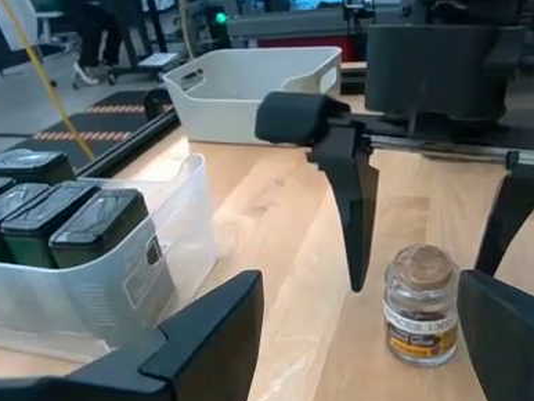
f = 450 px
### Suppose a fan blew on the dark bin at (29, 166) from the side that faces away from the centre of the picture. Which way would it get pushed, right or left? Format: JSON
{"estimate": "right"}

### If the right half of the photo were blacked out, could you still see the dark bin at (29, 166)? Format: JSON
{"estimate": "yes"}

